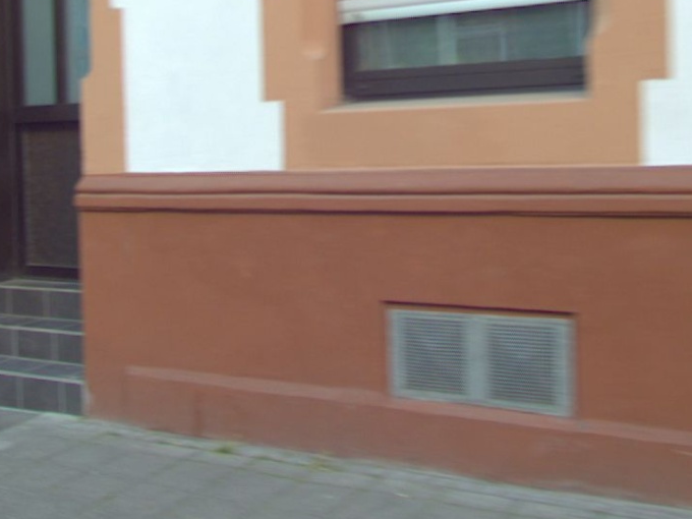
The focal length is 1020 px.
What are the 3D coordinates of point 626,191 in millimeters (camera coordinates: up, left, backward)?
(247, -1027, -3802)

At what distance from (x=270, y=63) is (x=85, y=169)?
3.97 ft

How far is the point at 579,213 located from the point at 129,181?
7.33ft

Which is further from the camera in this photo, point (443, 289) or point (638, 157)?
point (443, 289)

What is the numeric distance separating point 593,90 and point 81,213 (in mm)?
3296

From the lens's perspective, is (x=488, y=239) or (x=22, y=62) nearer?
(x=488, y=239)

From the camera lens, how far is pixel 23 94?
618 cm

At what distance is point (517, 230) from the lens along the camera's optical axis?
13.1ft

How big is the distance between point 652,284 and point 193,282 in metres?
2.08

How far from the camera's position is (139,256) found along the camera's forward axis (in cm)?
495

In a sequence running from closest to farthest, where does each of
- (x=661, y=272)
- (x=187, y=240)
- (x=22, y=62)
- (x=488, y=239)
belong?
1. (x=661, y=272)
2. (x=488, y=239)
3. (x=187, y=240)
4. (x=22, y=62)

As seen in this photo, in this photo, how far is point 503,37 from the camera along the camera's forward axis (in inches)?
170

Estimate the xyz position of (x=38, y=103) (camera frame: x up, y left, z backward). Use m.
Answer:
(0.97, 1.97, -6.32)

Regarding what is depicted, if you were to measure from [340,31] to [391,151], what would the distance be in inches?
25.0

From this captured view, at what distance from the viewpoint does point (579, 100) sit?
12.8 feet

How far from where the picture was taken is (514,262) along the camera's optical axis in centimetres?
404

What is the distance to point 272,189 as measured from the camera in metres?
4.51

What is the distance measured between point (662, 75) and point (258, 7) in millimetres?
1805

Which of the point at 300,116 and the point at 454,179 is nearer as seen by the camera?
the point at 454,179

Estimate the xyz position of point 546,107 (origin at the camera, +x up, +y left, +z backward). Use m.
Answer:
(0.58, -0.78, -3.97)

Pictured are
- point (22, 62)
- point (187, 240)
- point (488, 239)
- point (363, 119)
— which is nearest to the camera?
point (488, 239)

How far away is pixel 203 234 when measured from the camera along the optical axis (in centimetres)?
472

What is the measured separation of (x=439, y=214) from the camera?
4.11m
